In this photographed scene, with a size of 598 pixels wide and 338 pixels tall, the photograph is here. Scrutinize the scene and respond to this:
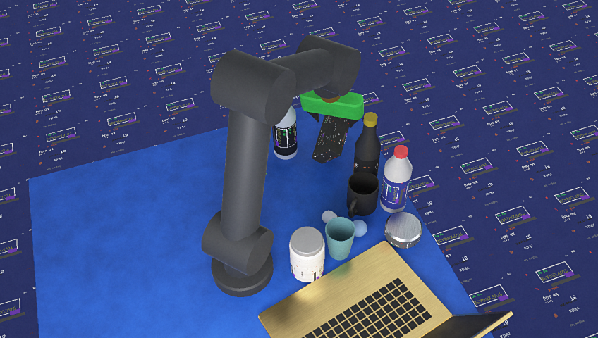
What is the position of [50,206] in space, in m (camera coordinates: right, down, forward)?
(-0.615, 0.093, 1.448)

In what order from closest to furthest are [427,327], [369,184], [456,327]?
[456,327] < [427,327] < [369,184]

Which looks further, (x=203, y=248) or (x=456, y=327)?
(x=203, y=248)

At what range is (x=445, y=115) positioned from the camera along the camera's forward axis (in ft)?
9.095

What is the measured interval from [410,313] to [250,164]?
0.472 meters

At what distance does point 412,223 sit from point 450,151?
136.0cm

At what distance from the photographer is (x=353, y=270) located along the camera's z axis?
129.5 cm

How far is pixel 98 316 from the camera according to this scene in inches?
49.29

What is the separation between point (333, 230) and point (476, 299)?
1.065 meters

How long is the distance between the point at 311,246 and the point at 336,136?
0.335 m

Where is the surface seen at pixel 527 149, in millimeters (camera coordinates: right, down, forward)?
(1020, -87, 2618)

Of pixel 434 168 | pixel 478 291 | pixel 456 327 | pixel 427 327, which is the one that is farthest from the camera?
pixel 434 168

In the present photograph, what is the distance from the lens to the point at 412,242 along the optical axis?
132.6 cm

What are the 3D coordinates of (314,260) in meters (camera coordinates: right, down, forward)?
(0.033, 0.191, 1.223)

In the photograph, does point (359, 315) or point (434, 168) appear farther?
point (434, 168)

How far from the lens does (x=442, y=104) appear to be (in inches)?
111.00

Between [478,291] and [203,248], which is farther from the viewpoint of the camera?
[478,291]

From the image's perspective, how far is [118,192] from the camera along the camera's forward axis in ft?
4.827

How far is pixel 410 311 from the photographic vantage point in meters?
1.227

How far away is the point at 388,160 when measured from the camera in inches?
51.94

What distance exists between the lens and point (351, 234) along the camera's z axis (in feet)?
4.272

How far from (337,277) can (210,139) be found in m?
0.545

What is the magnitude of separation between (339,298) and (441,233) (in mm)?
1189
